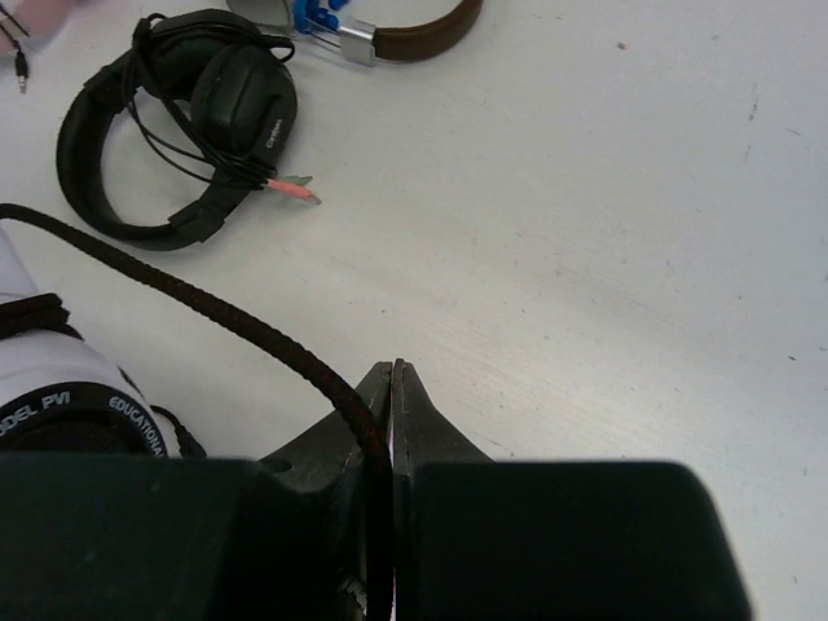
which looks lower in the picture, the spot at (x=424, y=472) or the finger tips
the spot at (x=424, y=472)
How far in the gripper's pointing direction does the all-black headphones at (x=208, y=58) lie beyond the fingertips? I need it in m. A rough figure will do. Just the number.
0.26
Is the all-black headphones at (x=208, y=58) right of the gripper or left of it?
left
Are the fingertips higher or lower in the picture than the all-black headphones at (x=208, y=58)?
lower
